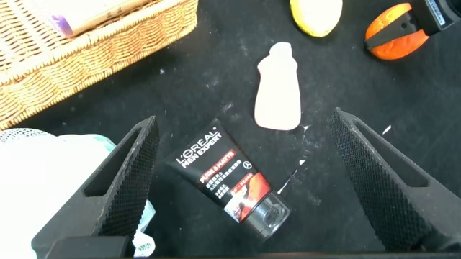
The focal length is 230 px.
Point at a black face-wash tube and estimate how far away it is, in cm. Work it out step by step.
Position in the image: (210, 162)
Endpoints: (192, 141), (270, 234)
Size in the image = sqrt((270 - 192)^2 + (234 - 141)^2) = 121 px
Actual size ≈ 12.1 cm
Depth = focal length * actual size / size in the image = 230 * 12.1 / 121 = 23.0 cm
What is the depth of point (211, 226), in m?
0.238
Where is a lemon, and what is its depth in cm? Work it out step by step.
Position in the image: (315, 13)
Endpoints: (294, 18), (338, 18)
Size in the image = 338 - 294 = 44 px
Actual size ≈ 6.0 cm
Depth = focal length * actual size / size in the image = 230 * 6.0 / 44 = 31.4 cm
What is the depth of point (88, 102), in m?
0.248
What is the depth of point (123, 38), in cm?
22.9
